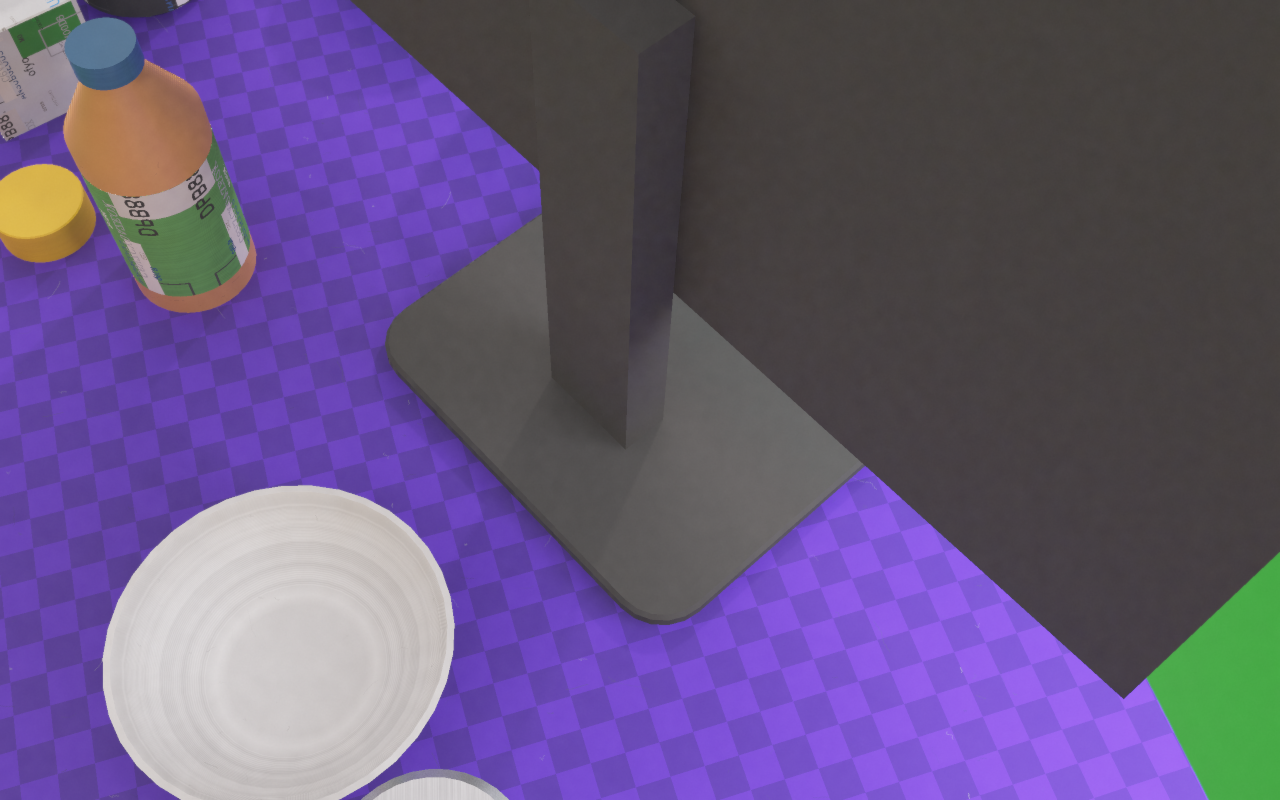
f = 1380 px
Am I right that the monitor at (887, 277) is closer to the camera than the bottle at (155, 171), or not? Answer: Yes.
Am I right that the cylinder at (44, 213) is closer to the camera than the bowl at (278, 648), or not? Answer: No.
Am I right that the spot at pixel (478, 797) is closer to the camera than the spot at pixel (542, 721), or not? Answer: Yes.
